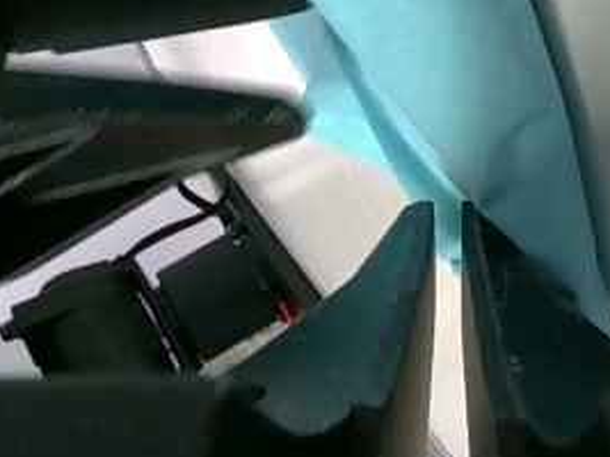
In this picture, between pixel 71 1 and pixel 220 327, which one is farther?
pixel 220 327

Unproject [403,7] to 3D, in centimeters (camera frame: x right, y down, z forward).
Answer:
(1.3, -3.0, 11.8)

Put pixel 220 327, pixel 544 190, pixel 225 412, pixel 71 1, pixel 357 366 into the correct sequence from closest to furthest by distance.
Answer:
pixel 225 412
pixel 357 366
pixel 544 190
pixel 71 1
pixel 220 327

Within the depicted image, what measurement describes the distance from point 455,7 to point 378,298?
4.0 centimetres

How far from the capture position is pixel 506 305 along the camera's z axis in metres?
0.098

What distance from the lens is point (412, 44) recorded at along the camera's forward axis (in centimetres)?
12.1

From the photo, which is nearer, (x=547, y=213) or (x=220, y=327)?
(x=547, y=213)

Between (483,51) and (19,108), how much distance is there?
0.083 metres

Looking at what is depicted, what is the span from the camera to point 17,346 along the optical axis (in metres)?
0.500

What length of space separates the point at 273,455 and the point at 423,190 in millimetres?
111

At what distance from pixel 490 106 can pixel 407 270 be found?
2.7cm

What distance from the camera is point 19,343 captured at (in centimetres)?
50.1

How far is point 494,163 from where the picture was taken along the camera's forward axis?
12.6cm

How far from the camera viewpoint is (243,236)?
540mm

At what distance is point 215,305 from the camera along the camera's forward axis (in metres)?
0.538

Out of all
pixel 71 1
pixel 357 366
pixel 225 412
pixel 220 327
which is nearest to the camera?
pixel 225 412

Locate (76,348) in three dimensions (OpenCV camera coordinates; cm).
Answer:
(-11.8, 6.0, 50.3)

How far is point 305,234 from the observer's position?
0.434 metres

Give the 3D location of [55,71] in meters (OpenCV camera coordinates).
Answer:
(-0.044, -0.029, 0.163)

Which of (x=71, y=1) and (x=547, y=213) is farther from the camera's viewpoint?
(x=71, y=1)

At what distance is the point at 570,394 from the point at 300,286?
16.59 inches

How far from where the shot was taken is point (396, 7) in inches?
4.67

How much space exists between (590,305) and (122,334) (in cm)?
40.6
